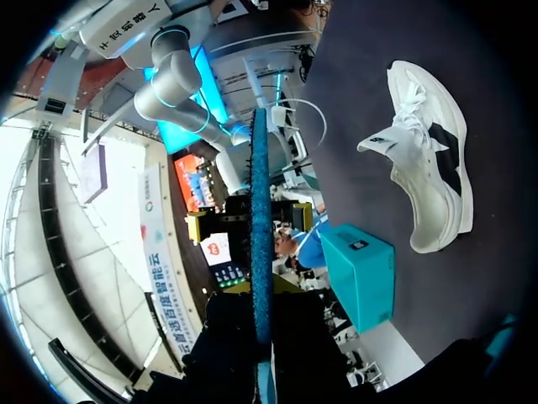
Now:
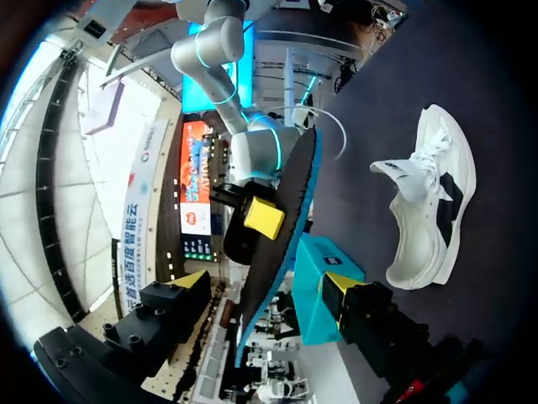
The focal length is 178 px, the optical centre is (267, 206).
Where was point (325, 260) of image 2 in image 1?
[351, 246]
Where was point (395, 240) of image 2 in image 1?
[408, 207]
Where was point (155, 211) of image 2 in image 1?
[176, 254]
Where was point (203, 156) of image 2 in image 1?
[204, 187]
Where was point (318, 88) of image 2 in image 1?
[286, 84]
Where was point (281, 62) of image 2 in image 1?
[242, 73]
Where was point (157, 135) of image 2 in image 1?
[153, 181]
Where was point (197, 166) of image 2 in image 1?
[201, 198]
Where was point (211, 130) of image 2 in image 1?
[202, 159]
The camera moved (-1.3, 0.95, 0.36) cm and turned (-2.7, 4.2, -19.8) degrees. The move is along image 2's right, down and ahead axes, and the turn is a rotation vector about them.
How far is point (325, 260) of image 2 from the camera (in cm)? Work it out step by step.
Match in image 1: (351, 246)
Lens distortion: too large to triangulate
Estimated depth: about 54.2 cm
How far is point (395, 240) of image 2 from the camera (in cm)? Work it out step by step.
Match in image 1: (408, 207)
Lens distortion: too large to triangulate
Estimated depth: about 32.4 cm
